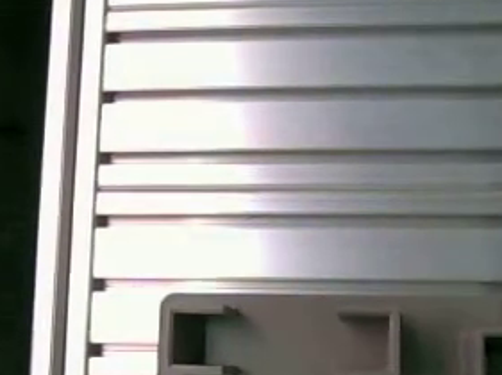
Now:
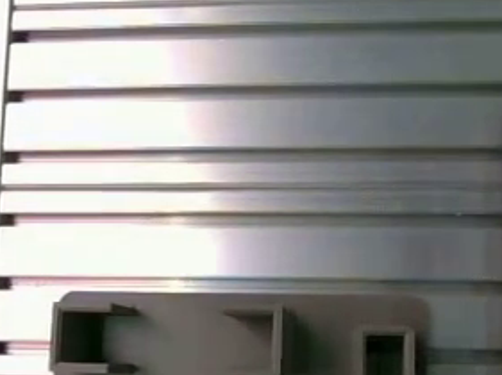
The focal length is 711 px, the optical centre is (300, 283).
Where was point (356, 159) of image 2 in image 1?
[458, 161]
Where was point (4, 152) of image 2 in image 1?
[100, 153]
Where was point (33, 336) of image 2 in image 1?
[129, 338]
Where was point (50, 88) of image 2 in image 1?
[146, 89]
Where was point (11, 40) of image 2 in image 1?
[106, 41]
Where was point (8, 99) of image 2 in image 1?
[103, 100]
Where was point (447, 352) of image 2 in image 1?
out of view
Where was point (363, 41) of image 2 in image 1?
[464, 43]
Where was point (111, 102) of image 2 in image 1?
[208, 103]
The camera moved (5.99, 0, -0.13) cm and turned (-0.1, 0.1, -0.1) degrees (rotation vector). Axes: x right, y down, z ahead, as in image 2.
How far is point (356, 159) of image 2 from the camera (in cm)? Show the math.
Same point in image 1: (458, 161)
Lens distortion: small
With the camera's turn undone = (458, 161) rotated by (0.1, -0.1, 0.1) degrees = (457, 160)
Shift in x = 457 - 356 = 101 px
Pixels from centre = 457 - 300 = 157 px
Depth = (focal length · move right - pixels from centre · move ahead) / shift = (711 · 5.99 - 157 · (-0.13)) / 101 = (4258.89 - (-20.41)) / 101 = 4279.3 / 101 = 42.4 cm
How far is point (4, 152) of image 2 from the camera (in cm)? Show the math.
Same point in image 1: (100, 153)
Lens distortion: small
With the camera's turn undone = (100, 153) rotated by (0.1, -0.1, 0.1) degrees = (99, 151)
Shift in x = 99 - 4 = 95 px
Pixels from centre = 99 - 300 = -201 px
Depth = (focal length · move right - pixels from centre · move ahead) / shift = (711 · 5.99 - (-201) · (-0.13)) / 95 = (4258.89 - 26.13) / 95 = 4232.76 / 95 = 44.6 cm
